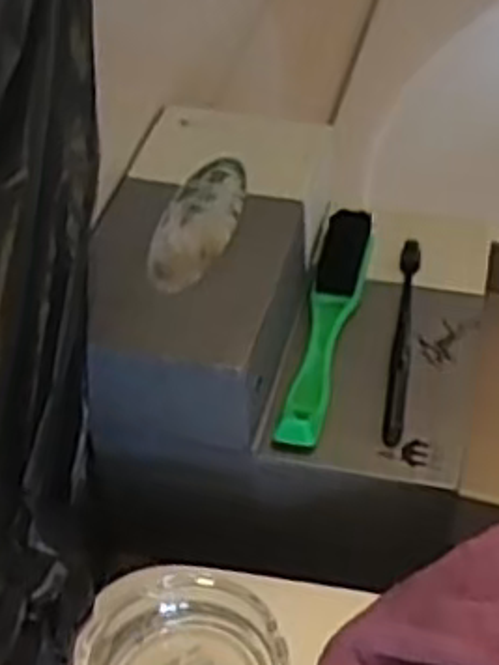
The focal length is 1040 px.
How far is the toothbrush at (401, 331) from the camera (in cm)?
68.4
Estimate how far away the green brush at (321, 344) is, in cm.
68.0
